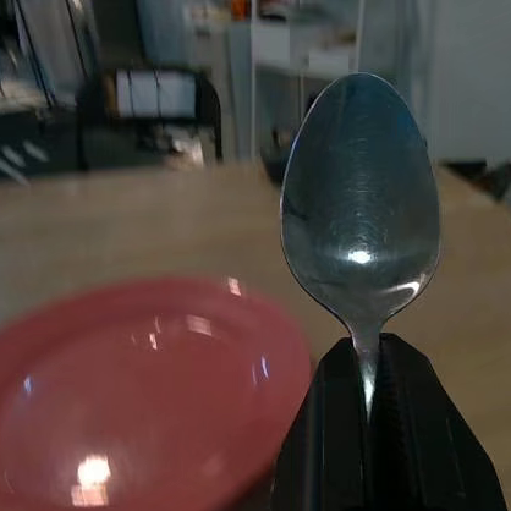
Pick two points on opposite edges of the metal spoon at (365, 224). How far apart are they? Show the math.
Actual size ≈ 3.9 cm
Opposite edges: (281, 224), (439, 224)
Apparent size = 439 - 281 = 158 px
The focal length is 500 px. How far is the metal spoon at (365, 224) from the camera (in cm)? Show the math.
Distance = focal length * actual size / apparent size = 500 * 3.9 / 158 = 12.3 cm
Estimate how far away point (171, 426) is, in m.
0.264
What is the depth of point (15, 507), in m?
0.217
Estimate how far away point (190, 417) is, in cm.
27.0
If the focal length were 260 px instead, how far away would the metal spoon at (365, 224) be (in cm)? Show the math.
Distance = focal length * actual size / apparent size = 260 * 3.9 / 158 = 6.4 cm
